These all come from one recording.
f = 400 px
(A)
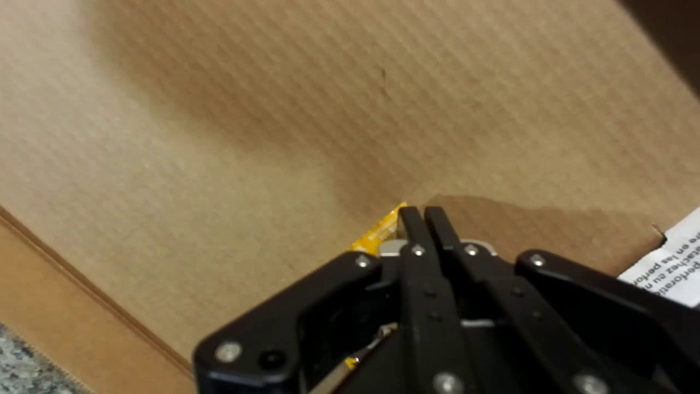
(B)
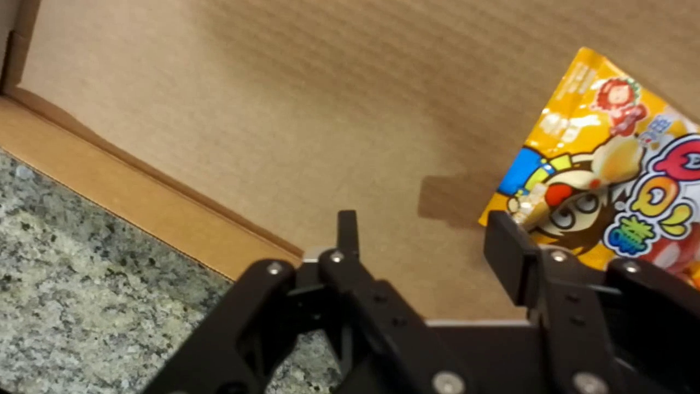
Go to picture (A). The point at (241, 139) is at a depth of 197 mm.
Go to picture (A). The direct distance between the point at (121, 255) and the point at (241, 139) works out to 95 mm.
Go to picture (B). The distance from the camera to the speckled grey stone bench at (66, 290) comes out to 272 mm.
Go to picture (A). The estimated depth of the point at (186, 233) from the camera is 211 mm.
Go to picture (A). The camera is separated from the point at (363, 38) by 182 mm.
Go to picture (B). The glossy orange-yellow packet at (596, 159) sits 187 mm from the camera.
